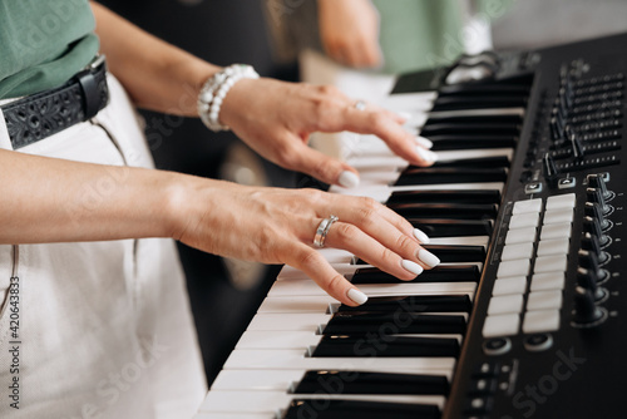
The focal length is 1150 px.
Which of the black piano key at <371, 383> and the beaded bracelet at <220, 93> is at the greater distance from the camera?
beaded bracelet
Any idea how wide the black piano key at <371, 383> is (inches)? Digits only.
0.4
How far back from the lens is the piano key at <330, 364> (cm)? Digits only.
66.4
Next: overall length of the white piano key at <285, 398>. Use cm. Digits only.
13.6
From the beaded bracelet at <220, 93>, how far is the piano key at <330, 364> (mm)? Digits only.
311
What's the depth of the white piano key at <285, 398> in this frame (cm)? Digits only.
64.1
